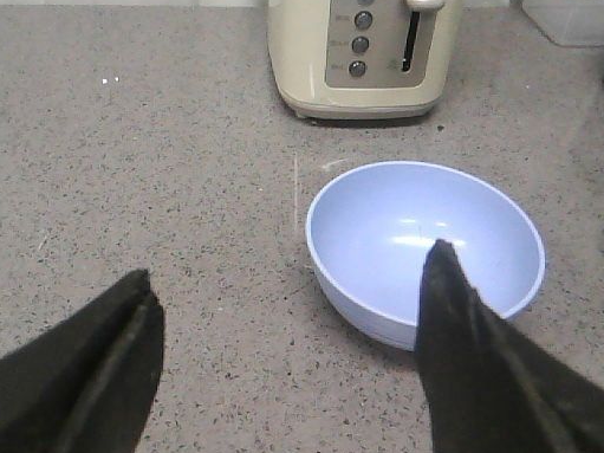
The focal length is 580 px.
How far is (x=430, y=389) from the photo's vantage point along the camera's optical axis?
0.11m

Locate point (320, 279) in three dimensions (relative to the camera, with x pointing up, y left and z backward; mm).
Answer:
(-29, -10, -320)

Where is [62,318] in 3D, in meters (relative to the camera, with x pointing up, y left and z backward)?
(-0.054, 0.141, -0.349)

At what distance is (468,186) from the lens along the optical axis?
37.0 centimetres

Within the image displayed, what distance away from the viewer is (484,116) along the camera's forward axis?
52.6 centimetres

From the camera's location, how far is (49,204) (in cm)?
42.0

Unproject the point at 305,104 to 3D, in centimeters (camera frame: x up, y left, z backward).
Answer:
(10.3, -0.3, -48.4)

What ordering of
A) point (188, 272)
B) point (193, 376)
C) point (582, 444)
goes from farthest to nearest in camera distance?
point (188, 272) → point (193, 376) → point (582, 444)

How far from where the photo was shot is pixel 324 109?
0.48m

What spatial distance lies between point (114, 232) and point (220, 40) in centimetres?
30.0

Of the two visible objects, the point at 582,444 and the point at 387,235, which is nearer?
the point at 582,444

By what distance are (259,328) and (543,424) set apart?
281 mm

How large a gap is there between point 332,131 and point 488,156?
0.13 m

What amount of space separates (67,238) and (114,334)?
1.086 feet

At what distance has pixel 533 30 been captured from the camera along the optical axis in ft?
2.18

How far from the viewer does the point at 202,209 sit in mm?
420

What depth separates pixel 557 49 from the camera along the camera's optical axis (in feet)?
2.07

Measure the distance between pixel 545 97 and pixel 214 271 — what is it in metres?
0.37

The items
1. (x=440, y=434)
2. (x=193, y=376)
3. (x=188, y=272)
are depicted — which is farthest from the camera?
(x=188, y=272)

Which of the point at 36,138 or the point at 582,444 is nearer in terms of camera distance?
the point at 582,444

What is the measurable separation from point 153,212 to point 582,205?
319 millimetres

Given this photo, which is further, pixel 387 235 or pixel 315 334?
pixel 387 235

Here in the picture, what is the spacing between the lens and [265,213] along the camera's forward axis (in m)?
0.42
